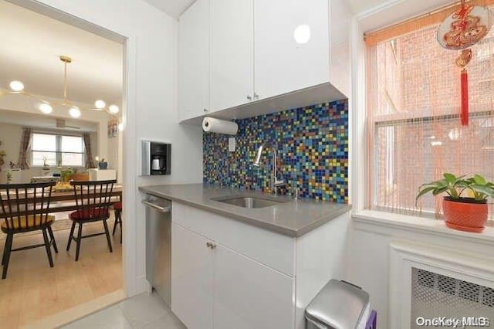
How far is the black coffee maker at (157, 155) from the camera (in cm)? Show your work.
Endpoints: (156, 141), (156, 175)
Actual size ≈ 29.2 cm
Size in pixels = 175 - 141 = 34 px
Focal length ≈ 210 px
Depth = focal length · actual size / size in pixels = 210 · 29.2 / 34 = 180.4 cm
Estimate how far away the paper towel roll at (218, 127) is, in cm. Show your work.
Endpoints: (201, 123), (238, 128)
Actual size ≈ 29.0 cm
Size in pixels = √((238 - 201)² + (128 - 123)²) = 37 px
Depth = focal length · actual size / size in pixels = 210 · 29.0 / 37 = 164.6 cm
